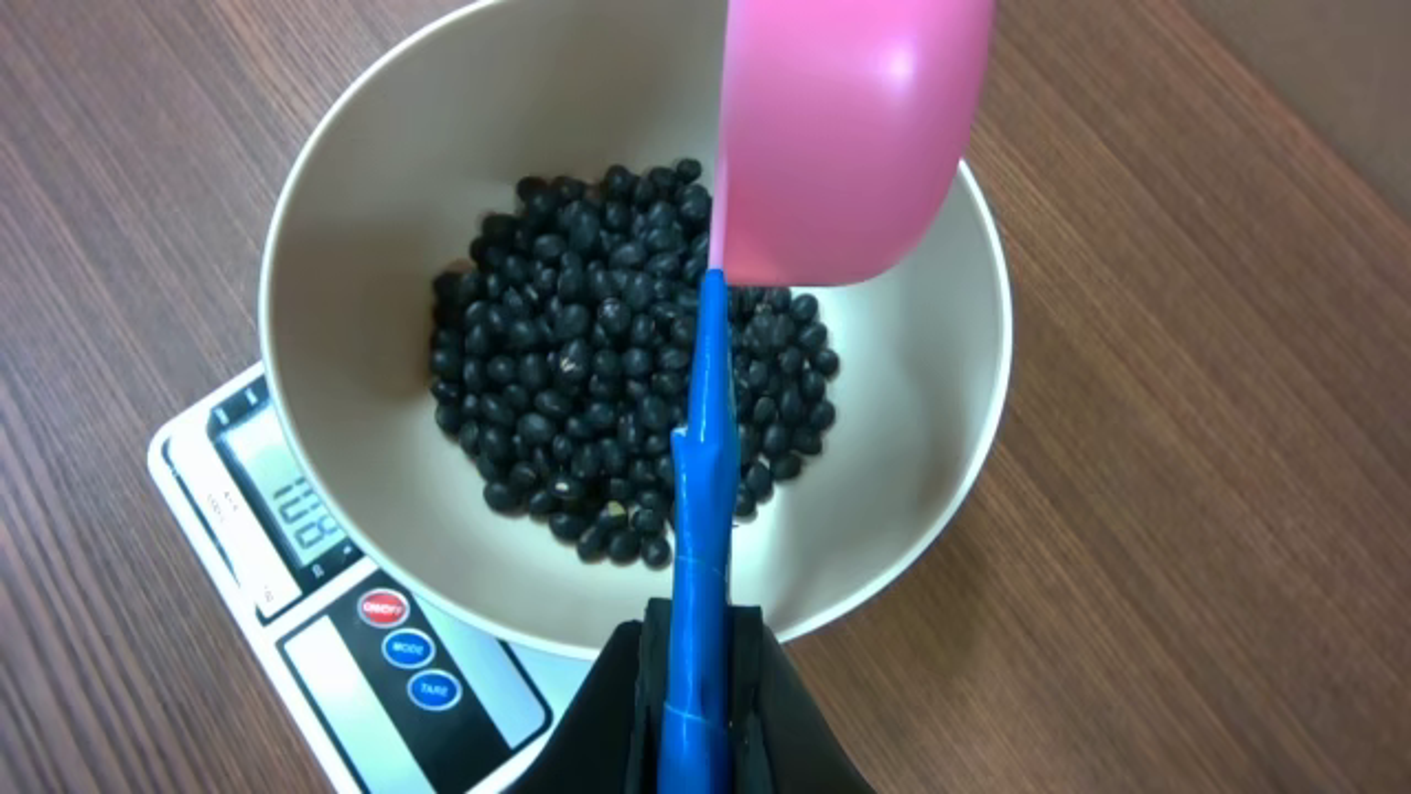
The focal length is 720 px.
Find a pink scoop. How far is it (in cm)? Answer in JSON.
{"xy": [849, 91], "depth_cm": 10.7}
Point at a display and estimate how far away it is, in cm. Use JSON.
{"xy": [311, 532], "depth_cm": 21.9}
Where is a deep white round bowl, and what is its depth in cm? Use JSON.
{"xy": [536, 87], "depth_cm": 19.9}
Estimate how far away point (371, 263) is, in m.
0.18
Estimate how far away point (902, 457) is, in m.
0.18
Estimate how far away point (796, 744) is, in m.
0.06
